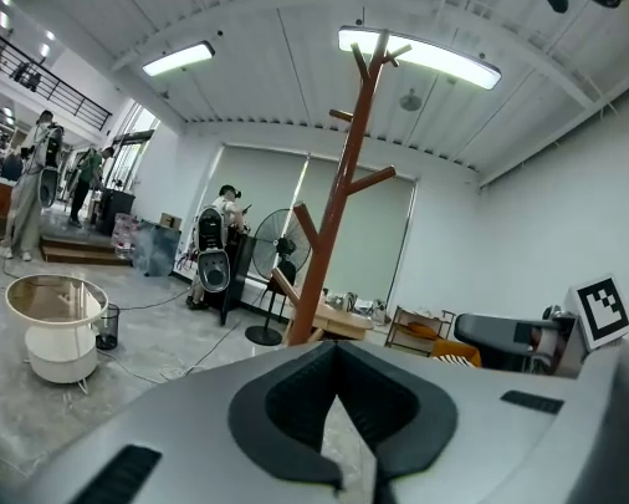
[request] Less than 1 meter between the lens and the point at 165,285?
[reply] Nope.
[request] Give me the range from the camera to the stand seen at 327,224. In m, please. Number only.
[reply] 0.31
[request] Tell me how far into the scene the point at 465,220 sits, measured from the camera. In m, please. Number only.
[reply] 2.21
